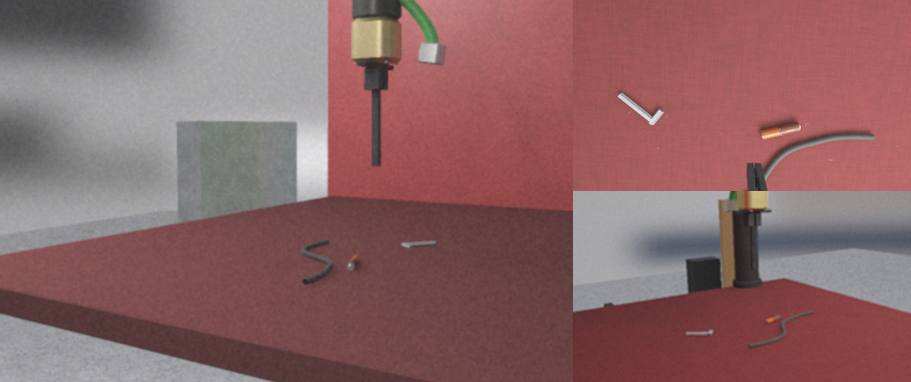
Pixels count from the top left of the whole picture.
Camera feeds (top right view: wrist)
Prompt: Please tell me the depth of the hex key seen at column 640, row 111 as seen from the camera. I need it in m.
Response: 0.232

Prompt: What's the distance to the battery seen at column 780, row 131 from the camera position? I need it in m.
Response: 0.231

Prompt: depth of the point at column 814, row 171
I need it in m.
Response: 0.249

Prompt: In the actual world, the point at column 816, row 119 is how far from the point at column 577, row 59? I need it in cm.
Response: 28.6

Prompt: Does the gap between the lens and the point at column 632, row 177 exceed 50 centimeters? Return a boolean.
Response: false

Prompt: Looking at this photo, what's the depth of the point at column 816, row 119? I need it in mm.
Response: 240

